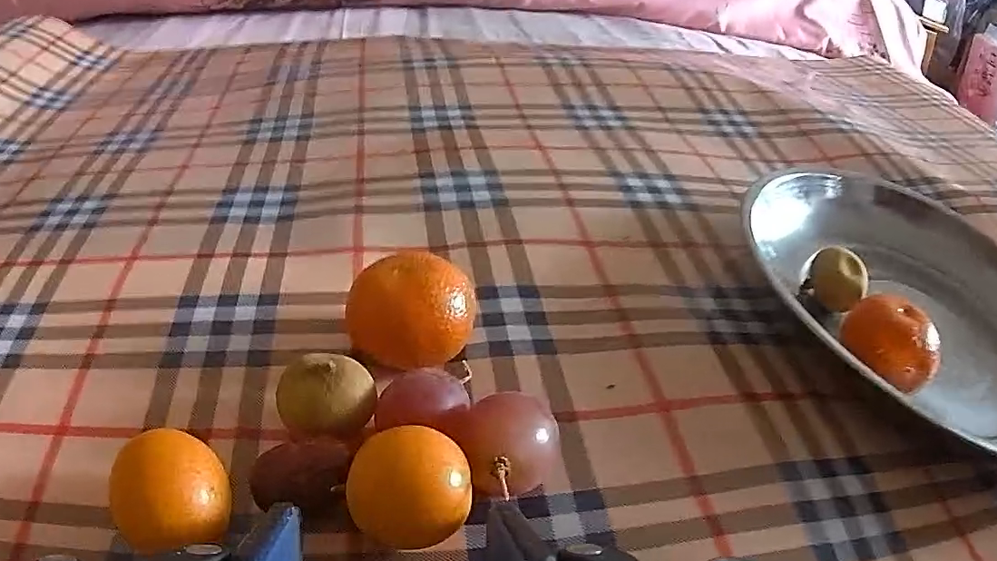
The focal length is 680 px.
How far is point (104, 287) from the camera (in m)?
0.262
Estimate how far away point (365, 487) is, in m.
0.155
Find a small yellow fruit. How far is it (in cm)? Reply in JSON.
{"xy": [325, 393], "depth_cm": 18.6}
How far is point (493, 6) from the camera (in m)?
0.710
